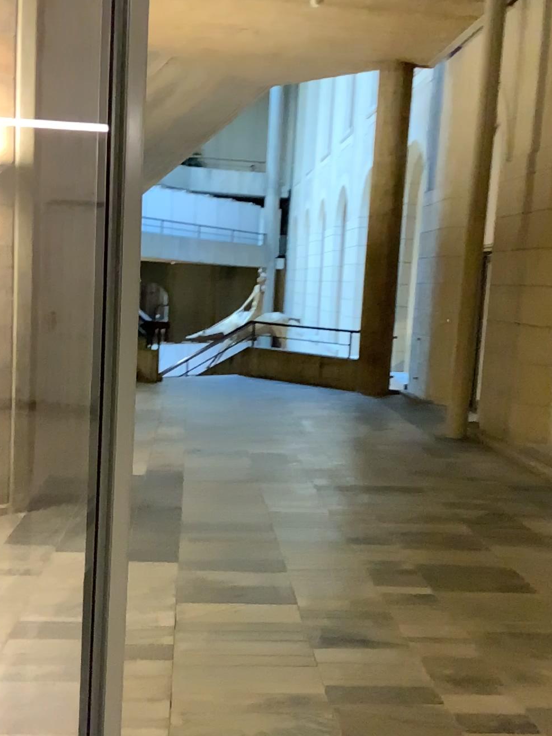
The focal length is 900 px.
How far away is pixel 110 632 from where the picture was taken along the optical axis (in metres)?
1.82

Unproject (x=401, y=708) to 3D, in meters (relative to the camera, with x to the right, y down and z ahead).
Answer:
(0.47, 1.28, 3.34)

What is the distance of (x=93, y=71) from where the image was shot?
1840 millimetres

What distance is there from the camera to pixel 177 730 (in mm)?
3097

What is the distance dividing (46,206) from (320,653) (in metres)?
2.58

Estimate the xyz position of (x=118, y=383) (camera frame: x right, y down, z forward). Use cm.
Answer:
(-31, 3, 176)

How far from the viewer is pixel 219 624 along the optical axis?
13.4 ft

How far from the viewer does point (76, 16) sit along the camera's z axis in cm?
184

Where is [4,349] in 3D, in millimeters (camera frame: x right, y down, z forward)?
(-494, -33, 1646)

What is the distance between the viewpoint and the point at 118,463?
1.78 m

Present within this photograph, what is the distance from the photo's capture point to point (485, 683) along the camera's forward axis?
142 inches

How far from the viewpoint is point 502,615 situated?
4.36m

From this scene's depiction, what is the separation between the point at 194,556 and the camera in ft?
16.3
